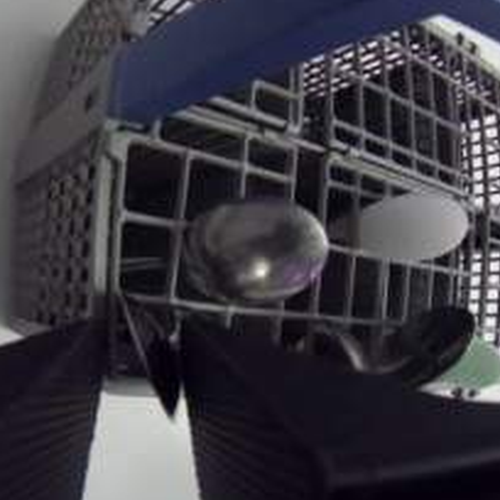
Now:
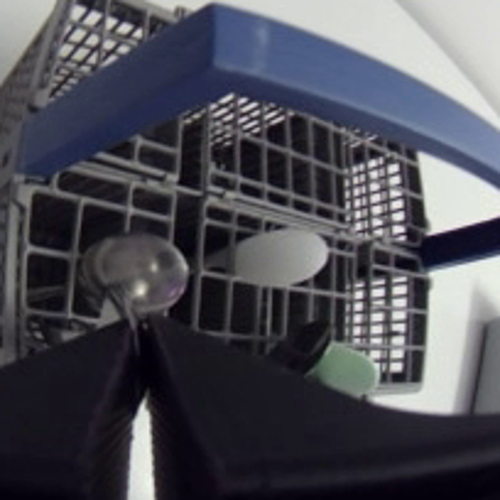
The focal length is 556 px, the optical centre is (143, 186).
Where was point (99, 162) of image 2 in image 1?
[211, 108]
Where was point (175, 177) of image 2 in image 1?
[295, 129]
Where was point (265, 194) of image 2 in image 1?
[389, 153]
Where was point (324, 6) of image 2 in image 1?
out of view
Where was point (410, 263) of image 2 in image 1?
out of view
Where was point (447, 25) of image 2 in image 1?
out of view
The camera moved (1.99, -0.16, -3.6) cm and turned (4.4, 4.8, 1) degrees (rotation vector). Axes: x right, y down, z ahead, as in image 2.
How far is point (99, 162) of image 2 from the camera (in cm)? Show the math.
Same point in image 1: (211, 108)
Lens distortion: small
Without the rotation = (211, 108) rotated by (-4.4, -4.8, -1) degrees = (163, 151)
Parallax in x = 163 - 99 = 64 px
Pixels from centre = 163 - 143 = 20 px
Depth = (focal length × move right - pixels from centre × move ahead) / parallax = (556 × 1.99 - 20 × (-3.6)) / 64 = (1106.44 - (-72)) / 64 = 1178.44 / 64 = 18.4 cm
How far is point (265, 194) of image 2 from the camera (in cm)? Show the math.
Same point in image 1: (389, 153)
Lens distortion: too large to triangulate
Depth ≈ 22.1 cm
